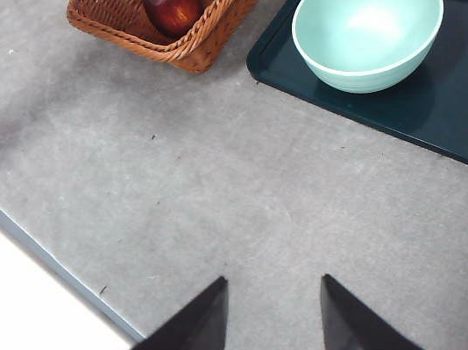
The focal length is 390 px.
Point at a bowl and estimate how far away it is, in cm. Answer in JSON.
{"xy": [362, 37], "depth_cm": 37.8}
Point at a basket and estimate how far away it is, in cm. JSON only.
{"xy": [109, 11], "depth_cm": 46.4}
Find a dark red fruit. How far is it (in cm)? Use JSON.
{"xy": [173, 6], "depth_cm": 40.4}
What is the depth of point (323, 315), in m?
0.111
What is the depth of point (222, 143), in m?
0.385
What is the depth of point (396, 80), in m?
0.320
